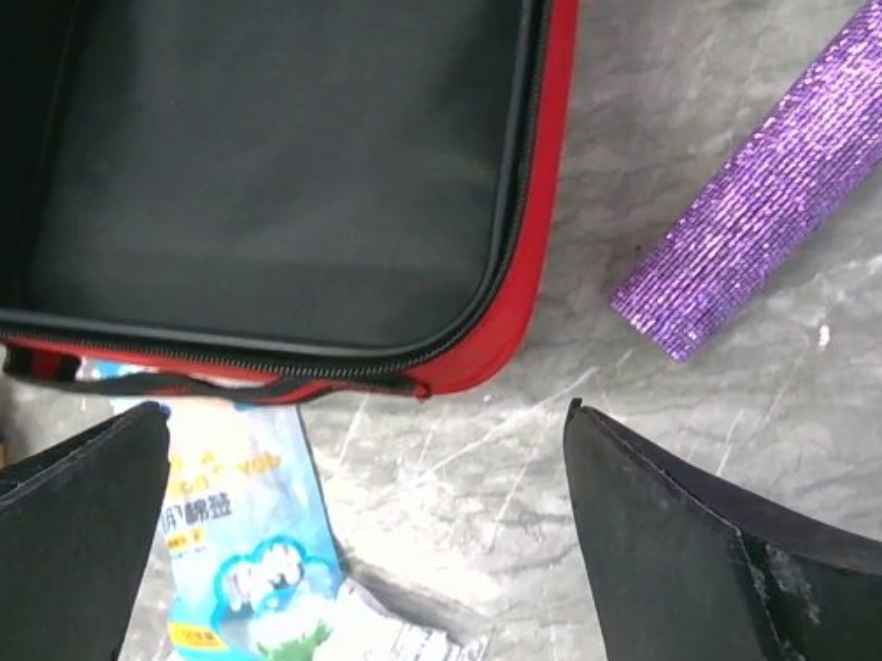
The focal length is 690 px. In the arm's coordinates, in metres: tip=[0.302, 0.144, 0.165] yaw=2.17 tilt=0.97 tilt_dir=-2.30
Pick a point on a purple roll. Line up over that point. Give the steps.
Purple roll: at (870, 90)
Spot straight below the gripper: (500, 394)
Offset right in the picture ≈ 0.128 m
Offset up in the picture ≈ 0.101 m
Picture right, in the arm's axes = (cos(yaw), sin(yaw)) = (cos(2.17), sin(2.17)) = (-0.564, 0.826)
Picture up, in the arm's axes = (-sin(yaw), cos(yaw)) = (-0.826, -0.564)
Move = offset right × picture right + offset up × picture up = 0.128 × (-0.564, 0.826) + 0.101 × (-0.826, -0.564) = (-0.156, 0.049) m
New position = tip + move = (0.302, 0.144) + (-0.156, 0.049) = (0.146, 0.193) m
Distance to move = √((-0.156)² + 0.049²) = 0.164 m
Already lined up (within 0.02 m)? 0.164 ≥ 0.02, so no
